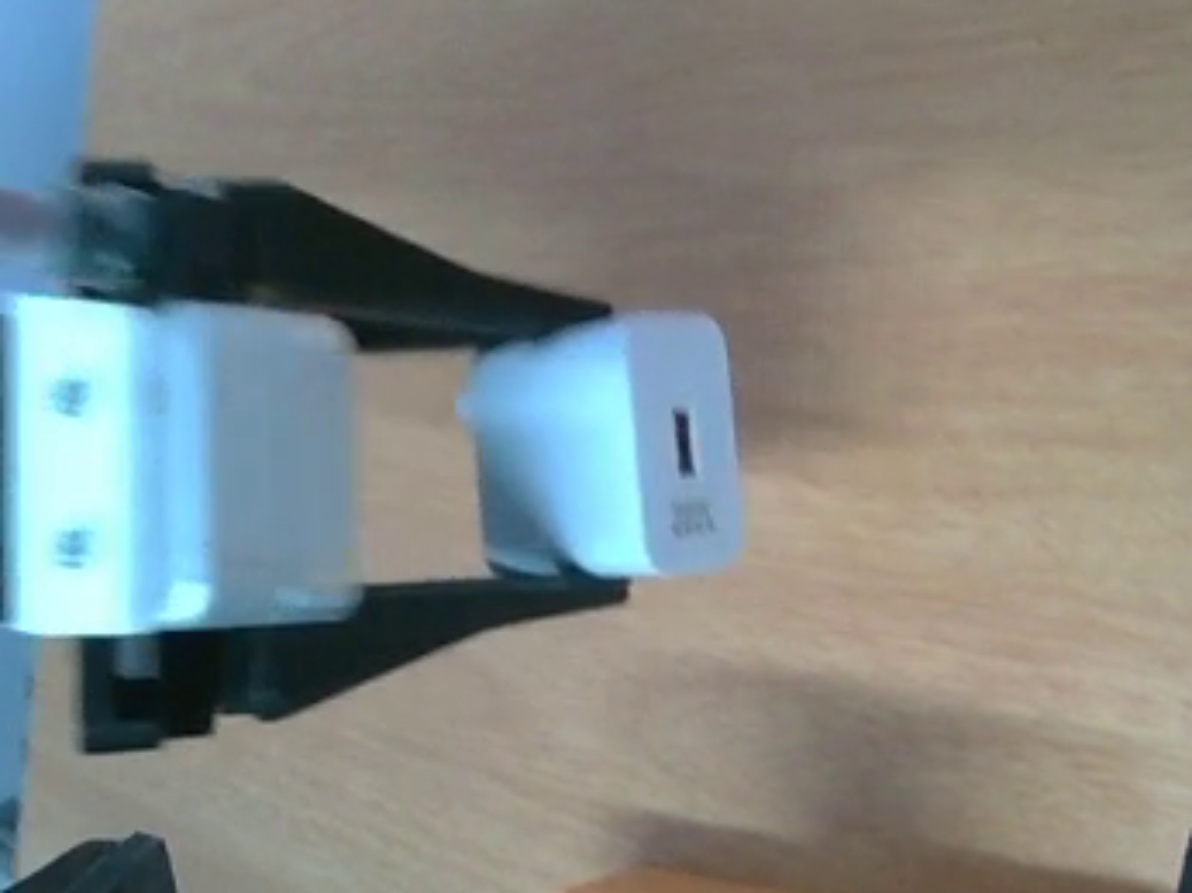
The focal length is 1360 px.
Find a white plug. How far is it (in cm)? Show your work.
Pixel: (601, 422)
Opposite edges: (482, 462), (735, 436)
Apparent span = √((735 - 482)² + (462 - 436)²) = 254 px
Physical span ≈ 5.2 cm
Distance from the camera = focal length · physical span / apparent span = 1360 · 5.2 / 254 = 27.8 cm
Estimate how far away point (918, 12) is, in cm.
30.5
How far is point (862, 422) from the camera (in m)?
0.309
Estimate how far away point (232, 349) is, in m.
0.178
